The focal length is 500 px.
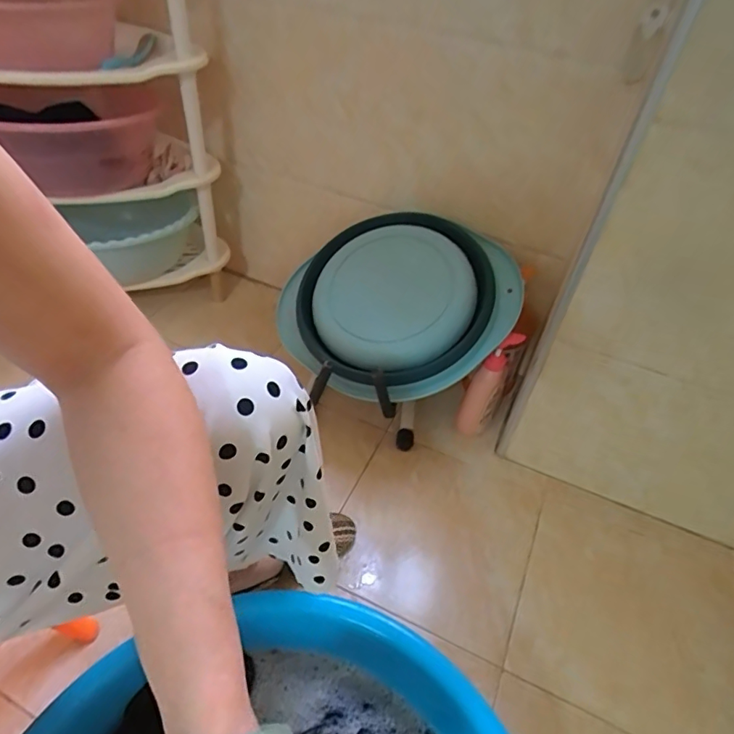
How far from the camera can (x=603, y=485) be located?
85.4 centimetres

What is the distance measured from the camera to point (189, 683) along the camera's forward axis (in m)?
0.23

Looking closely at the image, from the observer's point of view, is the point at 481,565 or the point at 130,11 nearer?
the point at 481,565

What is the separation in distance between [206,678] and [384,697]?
40.0cm

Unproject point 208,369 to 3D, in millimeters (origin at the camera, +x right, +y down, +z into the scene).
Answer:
(-112, 2, 355)

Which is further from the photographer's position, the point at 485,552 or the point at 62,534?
the point at 485,552

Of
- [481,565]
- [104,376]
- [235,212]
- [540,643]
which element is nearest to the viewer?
[104,376]

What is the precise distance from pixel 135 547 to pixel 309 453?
0.17 m

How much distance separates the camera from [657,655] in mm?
702

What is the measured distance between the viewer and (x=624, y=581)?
778mm

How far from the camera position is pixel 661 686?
2.205 feet

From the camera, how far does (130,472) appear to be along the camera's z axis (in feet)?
0.89

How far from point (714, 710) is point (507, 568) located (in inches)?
11.68

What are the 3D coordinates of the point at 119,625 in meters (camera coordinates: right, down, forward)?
(-0.331, 0.345, 0.673)

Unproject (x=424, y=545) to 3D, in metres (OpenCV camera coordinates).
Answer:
(0.091, 0.283, 0.797)

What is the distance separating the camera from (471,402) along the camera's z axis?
91.1 centimetres

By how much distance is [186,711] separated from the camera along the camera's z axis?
0.757 ft

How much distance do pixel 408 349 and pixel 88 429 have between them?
22.60 inches

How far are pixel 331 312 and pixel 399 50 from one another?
1.474ft

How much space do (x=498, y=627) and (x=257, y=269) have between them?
89.6 cm

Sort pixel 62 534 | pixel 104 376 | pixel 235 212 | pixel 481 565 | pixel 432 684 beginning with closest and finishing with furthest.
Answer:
pixel 104 376 < pixel 62 534 < pixel 432 684 < pixel 481 565 < pixel 235 212

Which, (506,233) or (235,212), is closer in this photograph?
(506,233)

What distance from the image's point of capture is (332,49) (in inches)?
35.39
